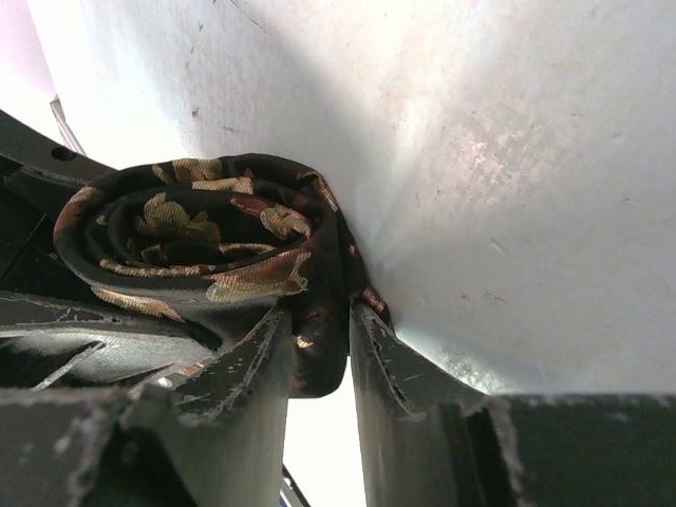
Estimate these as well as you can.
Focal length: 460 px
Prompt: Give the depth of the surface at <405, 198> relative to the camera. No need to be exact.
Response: 116 millimetres

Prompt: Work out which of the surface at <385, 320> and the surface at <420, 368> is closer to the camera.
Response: The surface at <420, 368>

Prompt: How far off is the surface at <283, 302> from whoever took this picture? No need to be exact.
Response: 133 millimetres

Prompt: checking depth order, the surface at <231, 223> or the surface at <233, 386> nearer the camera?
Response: The surface at <233, 386>

